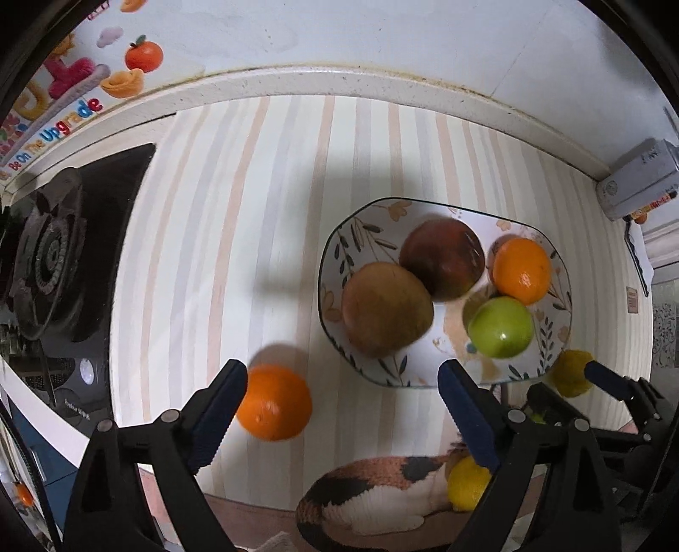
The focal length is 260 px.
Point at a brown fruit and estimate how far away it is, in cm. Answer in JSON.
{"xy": [387, 307], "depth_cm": 15.4}
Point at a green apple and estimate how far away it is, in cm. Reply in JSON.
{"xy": [500, 328], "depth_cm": 17.3}
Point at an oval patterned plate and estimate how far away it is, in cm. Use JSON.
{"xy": [373, 234], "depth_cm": 22.1}
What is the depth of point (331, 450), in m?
0.20
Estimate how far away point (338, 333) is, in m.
0.19
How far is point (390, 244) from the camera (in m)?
0.23
